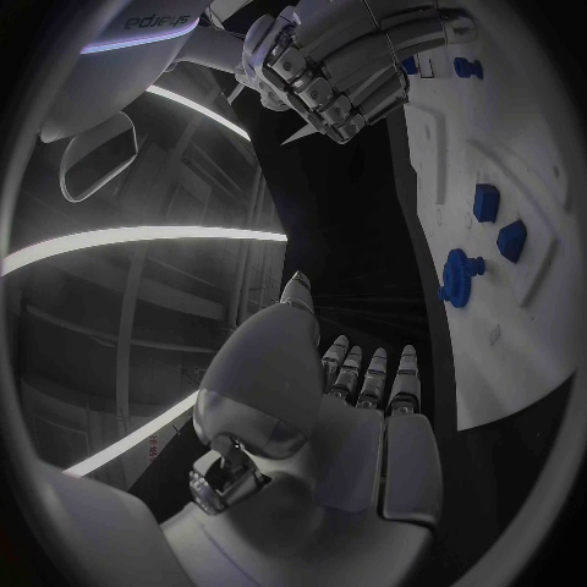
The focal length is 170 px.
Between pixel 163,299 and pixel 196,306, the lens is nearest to pixel 163,299.
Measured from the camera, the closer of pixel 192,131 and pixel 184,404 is pixel 184,404.
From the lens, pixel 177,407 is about 1.2 m away.
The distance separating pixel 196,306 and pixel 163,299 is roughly 0.4 m.
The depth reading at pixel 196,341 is 2.2 m.
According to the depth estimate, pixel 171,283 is 1.8 m from the camera.
